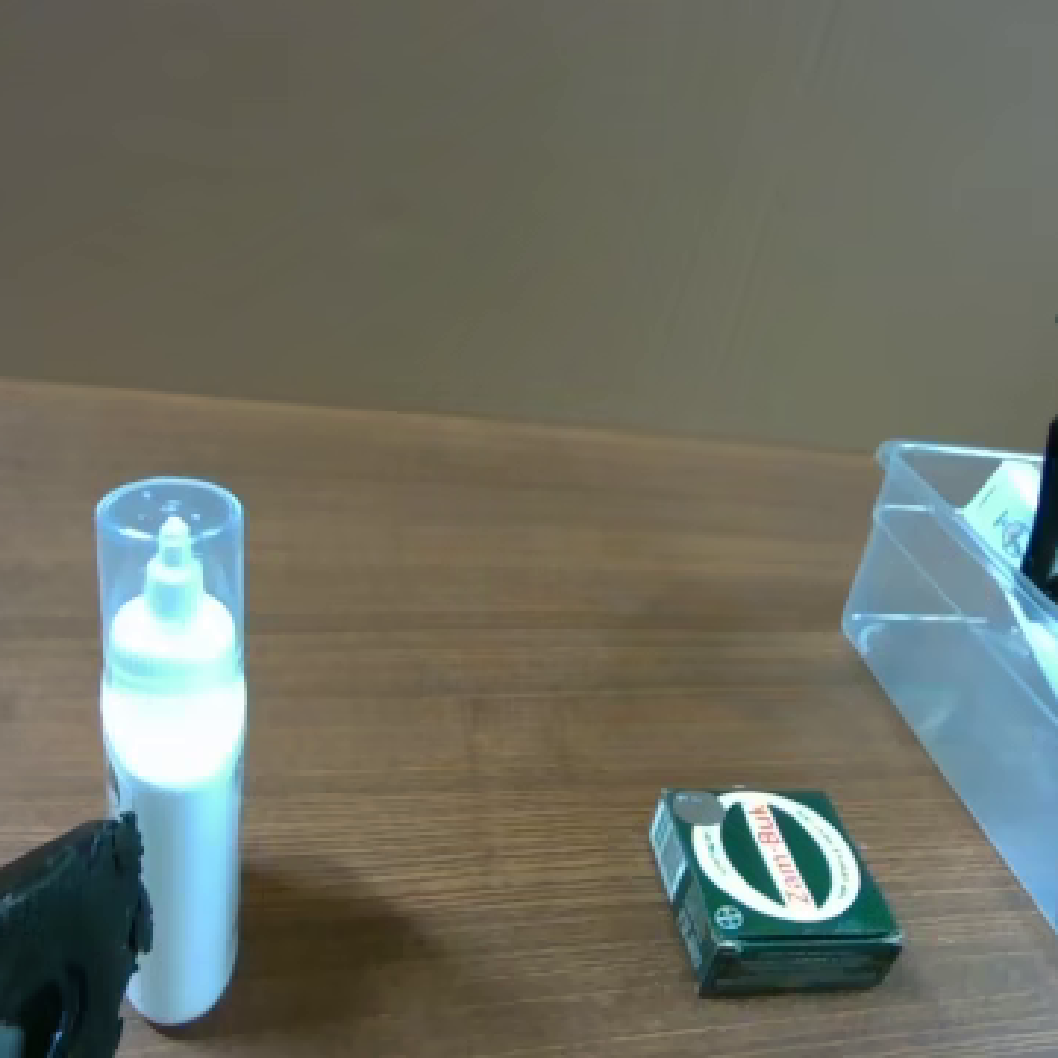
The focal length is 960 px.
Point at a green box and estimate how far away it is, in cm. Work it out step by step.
Location: (780, 912)
Endpoints: (668, 895), (874, 883)
Size in the image = √((874 − 668)² + (895 − 883)²) = 206 px
Physical size ≈ 6.6 cm
Distance = focal length × physical size / size in the image = 960 × 6.6 / 206 = 30.8 cm
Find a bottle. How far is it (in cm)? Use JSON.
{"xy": [174, 695], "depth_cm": 19.9}
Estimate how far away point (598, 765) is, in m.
0.367
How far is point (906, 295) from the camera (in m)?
0.646
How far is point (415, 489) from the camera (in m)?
0.529
